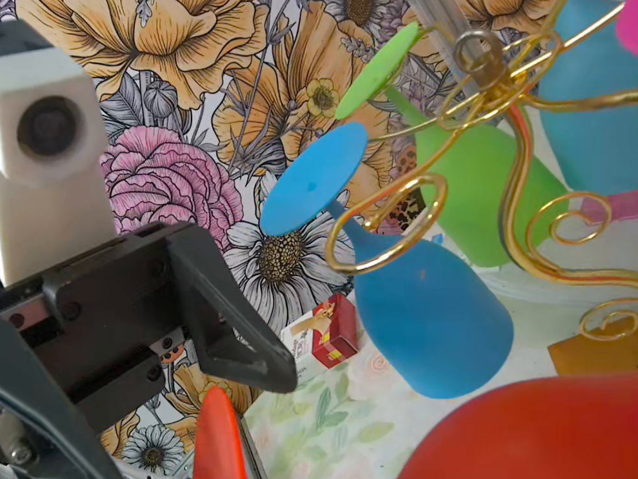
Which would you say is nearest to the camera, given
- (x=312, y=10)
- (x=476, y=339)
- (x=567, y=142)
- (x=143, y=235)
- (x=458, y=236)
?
(x=143, y=235)

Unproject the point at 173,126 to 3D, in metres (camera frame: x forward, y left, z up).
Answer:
(0.681, 0.235, 0.164)

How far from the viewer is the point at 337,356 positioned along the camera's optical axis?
0.663 m

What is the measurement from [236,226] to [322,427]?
1.116 ft

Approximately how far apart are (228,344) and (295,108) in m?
0.623

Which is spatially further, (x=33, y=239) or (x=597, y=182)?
(x=597, y=182)

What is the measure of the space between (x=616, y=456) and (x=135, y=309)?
0.564ft

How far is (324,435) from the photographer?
59.3cm

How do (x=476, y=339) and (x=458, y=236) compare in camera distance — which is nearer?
(x=476, y=339)

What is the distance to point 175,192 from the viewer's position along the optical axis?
2.286 feet

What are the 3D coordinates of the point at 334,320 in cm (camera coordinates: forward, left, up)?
(67.9, -1.9, -12.1)

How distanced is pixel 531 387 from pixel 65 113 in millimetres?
172

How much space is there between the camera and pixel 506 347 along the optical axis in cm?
30.2

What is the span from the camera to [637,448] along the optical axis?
0.128 metres

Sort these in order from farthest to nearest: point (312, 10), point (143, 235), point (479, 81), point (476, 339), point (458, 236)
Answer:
point (312, 10) > point (458, 236) > point (476, 339) > point (479, 81) > point (143, 235)

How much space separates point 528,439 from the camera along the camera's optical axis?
0.127 m

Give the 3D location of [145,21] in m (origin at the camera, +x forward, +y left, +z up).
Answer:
(0.642, 0.261, 0.296)

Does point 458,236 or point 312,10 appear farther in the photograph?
point 312,10

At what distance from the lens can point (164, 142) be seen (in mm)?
678

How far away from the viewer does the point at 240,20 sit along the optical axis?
0.696 meters

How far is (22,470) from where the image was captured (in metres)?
0.141

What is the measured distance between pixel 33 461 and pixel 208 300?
0.282ft

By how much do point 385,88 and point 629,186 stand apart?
0.583 ft
